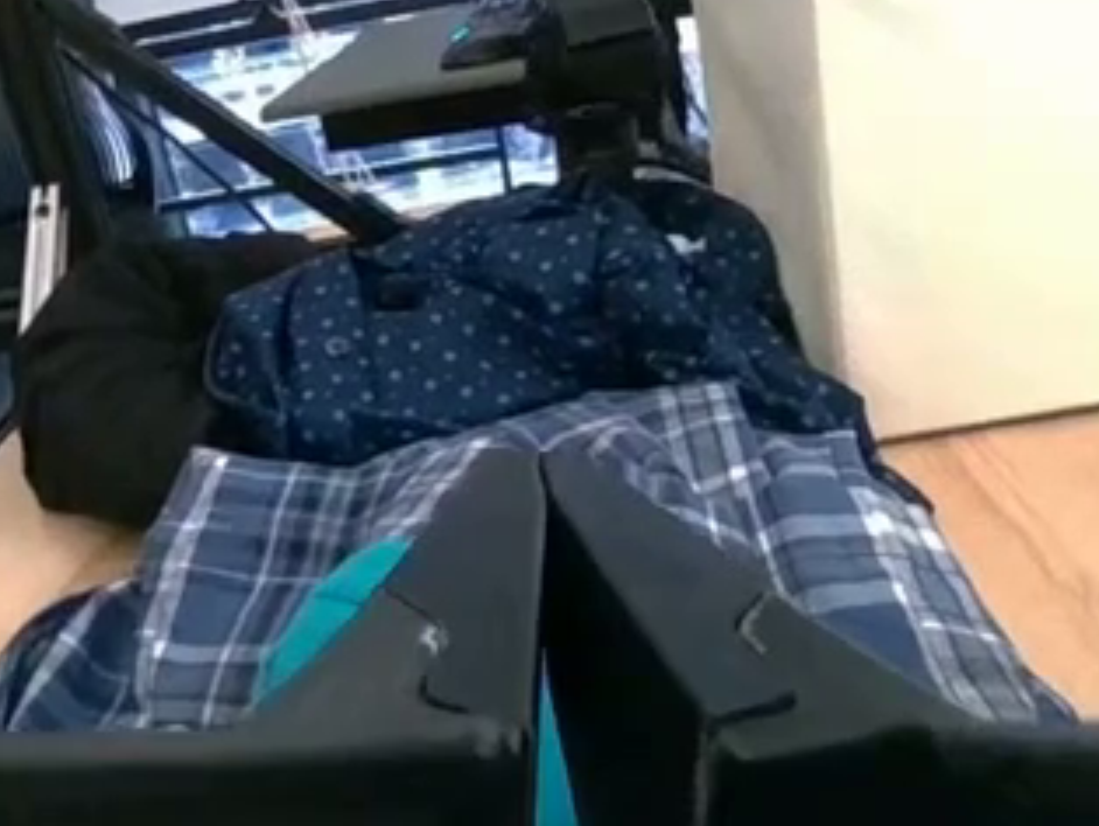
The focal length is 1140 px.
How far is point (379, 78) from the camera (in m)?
1.299
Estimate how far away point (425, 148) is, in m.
1.252
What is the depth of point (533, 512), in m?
0.089
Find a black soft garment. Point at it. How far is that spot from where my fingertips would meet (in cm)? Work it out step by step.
Where the fingertips would meet: pixel (561, 493), depth ≈ 10.9 cm
Black soft garment: pixel (113, 400), depth ≈ 53.4 cm
Ahead = object depth − fingertip depth = 53.4 − 10.9 = 42.5 cm
Right of the fingertips ≈ -16.9 cm
Down from the fingertips ≈ 2.9 cm
Straight-line distance = √(ahead² + right² + down²) = √(42.5² + (-16.9)² + 2.9²) = 45.8 cm
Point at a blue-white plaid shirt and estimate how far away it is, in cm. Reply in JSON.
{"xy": [141, 652], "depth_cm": 35.8}
